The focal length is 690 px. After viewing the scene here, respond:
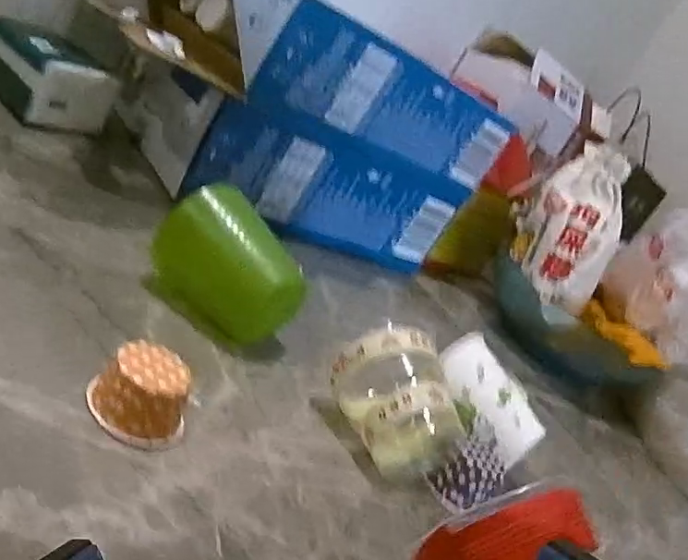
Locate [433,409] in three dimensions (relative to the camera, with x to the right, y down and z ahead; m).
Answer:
(0.047, 0.068, 0.356)

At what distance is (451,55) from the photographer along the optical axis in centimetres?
95.4

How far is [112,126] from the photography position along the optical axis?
643 mm

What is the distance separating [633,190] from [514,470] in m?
0.782

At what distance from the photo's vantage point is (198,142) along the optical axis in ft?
1.763

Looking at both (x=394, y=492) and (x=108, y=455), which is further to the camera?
(x=394, y=492)

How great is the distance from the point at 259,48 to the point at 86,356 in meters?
0.288

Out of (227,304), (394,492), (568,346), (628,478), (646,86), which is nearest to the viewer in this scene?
(394,492)

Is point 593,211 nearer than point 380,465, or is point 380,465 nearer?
point 380,465

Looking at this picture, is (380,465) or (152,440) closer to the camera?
(152,440)

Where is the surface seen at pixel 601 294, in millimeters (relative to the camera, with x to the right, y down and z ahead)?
(306, 10, 782)

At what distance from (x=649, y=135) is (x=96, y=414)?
1.126 m

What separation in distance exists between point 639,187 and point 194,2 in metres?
0.792

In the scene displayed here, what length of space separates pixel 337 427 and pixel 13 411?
19.0 centimetres

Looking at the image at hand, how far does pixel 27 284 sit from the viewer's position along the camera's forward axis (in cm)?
34.3

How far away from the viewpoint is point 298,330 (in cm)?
47.1

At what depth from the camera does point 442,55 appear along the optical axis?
94.6cm

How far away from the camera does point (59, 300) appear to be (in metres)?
0.348

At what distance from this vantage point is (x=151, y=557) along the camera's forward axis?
0.234 meters

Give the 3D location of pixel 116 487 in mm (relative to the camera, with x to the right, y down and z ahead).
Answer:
(-91, 81, 256)

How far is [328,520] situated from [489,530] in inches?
4.26

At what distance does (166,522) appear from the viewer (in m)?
0.254

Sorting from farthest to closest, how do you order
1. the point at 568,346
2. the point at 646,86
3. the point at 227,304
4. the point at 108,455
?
the point at 646,86
the point at 568,346
the point at 227,304
the point at 108,455
